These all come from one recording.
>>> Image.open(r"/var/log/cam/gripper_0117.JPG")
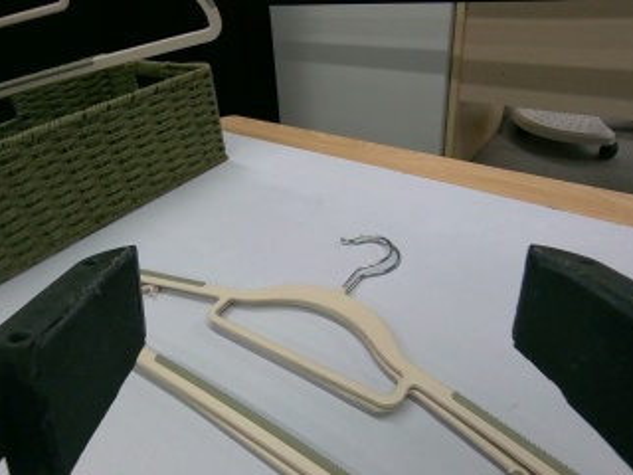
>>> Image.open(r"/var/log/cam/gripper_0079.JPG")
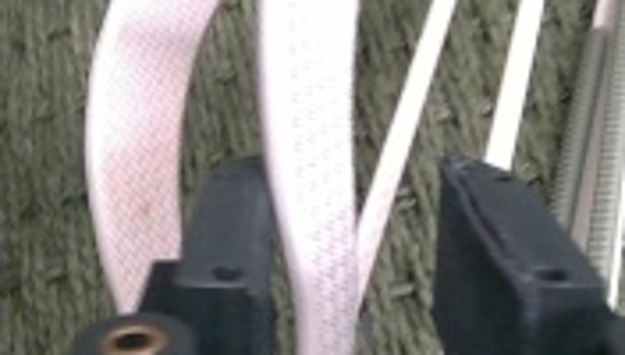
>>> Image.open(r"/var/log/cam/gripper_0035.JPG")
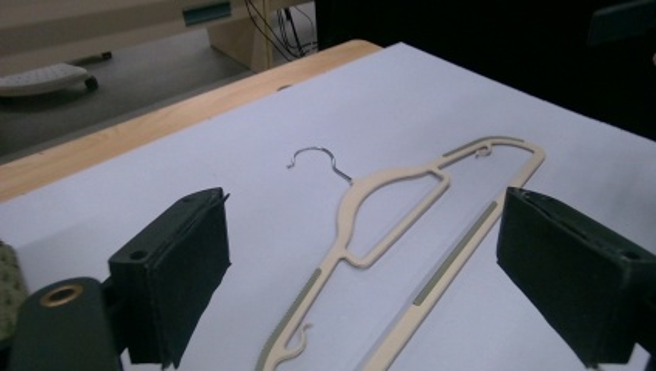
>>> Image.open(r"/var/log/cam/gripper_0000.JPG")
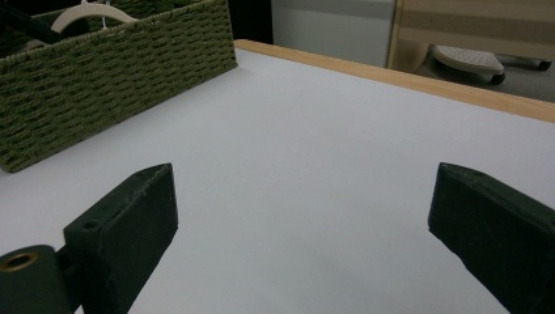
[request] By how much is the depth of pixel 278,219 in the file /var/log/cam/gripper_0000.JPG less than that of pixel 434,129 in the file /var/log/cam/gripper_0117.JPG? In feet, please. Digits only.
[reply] 4.3
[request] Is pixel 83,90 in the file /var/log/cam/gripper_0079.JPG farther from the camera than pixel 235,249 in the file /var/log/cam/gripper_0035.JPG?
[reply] no
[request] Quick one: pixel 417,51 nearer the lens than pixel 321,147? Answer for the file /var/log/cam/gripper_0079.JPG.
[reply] no
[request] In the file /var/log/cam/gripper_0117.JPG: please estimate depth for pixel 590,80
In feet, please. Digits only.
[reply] 4.1
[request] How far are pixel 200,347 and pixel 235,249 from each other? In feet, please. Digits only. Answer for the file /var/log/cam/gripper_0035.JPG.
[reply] 0.3
